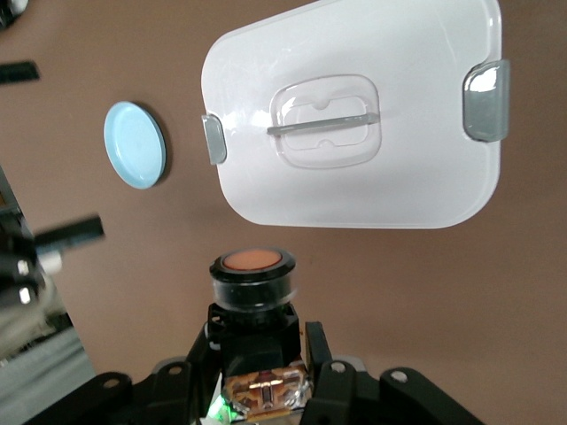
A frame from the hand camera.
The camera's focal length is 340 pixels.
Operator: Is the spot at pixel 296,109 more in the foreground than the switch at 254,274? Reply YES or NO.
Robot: NO
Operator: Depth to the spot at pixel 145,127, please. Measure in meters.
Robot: 0.708m
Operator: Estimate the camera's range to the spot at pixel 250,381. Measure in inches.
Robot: 5.3in
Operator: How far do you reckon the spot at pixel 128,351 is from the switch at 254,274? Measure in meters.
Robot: 1.132m
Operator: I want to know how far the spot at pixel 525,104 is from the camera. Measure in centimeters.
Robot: 40.4cm
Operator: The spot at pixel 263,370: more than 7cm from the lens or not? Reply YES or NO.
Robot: YES
